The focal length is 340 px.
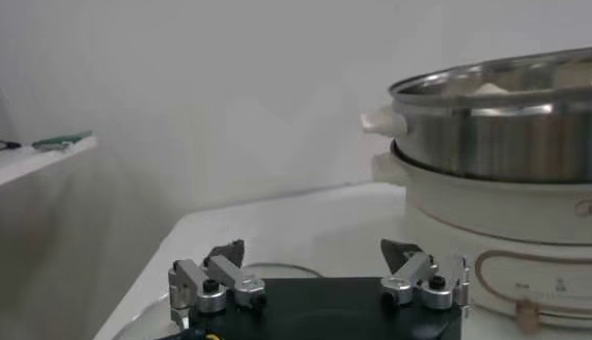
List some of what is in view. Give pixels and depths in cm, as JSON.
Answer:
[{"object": "steamer", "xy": [541, 194], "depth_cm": 26.4}]

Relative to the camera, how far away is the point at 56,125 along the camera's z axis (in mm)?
692

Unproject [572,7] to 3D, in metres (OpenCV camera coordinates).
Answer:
(0.510, -0.299, 0.618)

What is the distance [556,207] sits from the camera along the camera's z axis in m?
0.263

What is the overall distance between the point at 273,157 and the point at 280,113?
9.2 cm

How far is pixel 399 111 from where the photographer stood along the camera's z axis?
1.147 ft

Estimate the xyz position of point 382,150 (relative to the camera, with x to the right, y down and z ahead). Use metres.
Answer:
(0.177, -0.040, 0.701)

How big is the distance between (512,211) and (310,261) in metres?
0.276

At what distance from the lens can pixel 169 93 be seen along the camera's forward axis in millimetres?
671

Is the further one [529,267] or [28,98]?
[28,98]

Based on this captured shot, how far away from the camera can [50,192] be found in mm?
737

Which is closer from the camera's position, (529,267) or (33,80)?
(529,267)

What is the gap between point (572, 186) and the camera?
25.1 cm

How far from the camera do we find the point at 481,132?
0.274 m

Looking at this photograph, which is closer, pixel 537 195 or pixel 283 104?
pixel 537 195

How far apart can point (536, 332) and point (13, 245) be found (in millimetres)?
985

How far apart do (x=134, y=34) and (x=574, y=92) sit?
672 millimetres

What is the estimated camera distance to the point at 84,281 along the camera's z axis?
80.5 cm
